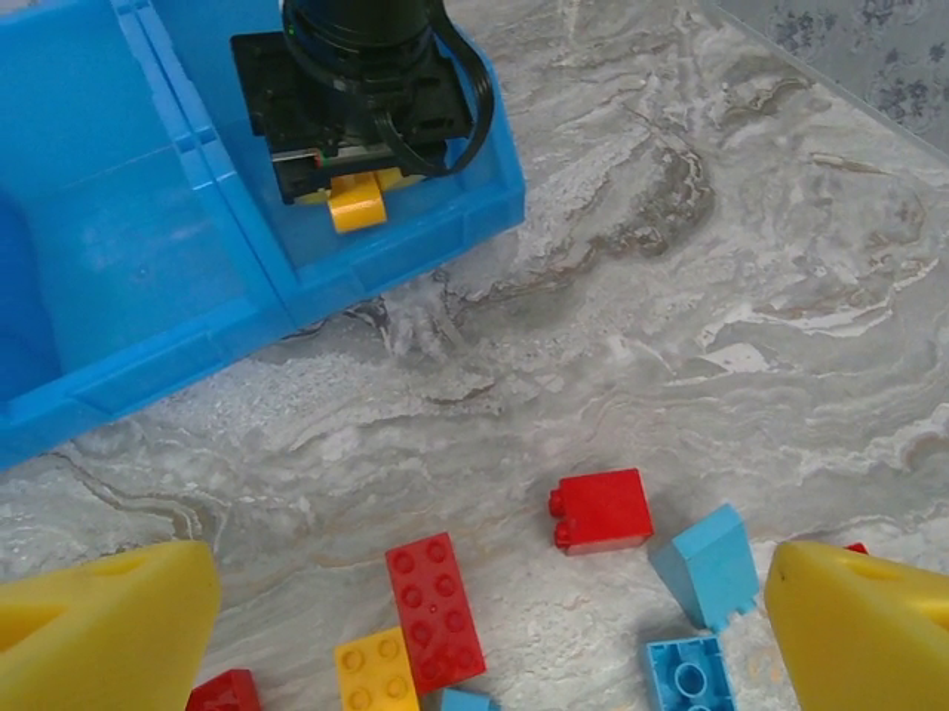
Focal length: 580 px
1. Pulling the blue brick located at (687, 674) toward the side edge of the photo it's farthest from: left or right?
left
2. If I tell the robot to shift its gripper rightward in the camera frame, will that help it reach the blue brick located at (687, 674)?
yes
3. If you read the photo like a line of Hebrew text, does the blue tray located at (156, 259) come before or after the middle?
after
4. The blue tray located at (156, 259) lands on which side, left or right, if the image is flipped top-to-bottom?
left
